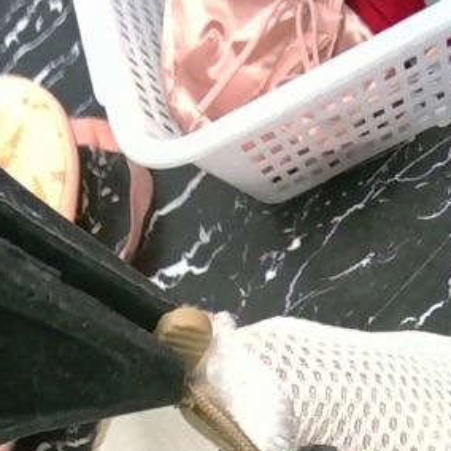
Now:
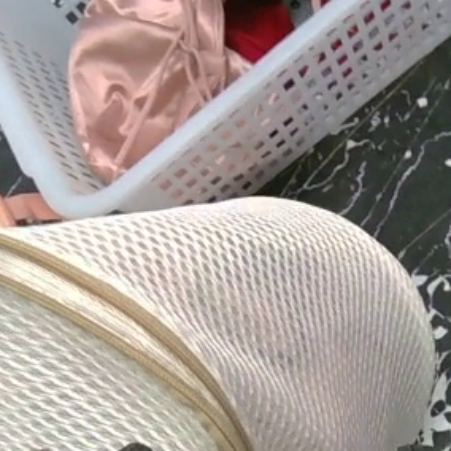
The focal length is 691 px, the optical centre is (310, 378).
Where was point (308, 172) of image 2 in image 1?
[404, 162]
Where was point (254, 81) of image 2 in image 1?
[371, 57]
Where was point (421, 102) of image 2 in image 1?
out of view
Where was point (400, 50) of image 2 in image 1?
out of view
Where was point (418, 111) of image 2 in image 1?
out of view
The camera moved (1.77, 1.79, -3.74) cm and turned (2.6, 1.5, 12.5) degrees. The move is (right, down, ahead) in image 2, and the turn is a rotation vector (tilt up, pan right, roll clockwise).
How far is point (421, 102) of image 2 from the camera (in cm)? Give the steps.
In image 1: out of view, so can't triangulate
Estimated depth ~ 41.2 cm
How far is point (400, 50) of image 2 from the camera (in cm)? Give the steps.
In image 1: out of view, so can't triangulate
Estimated depth ~ 39.3 cm
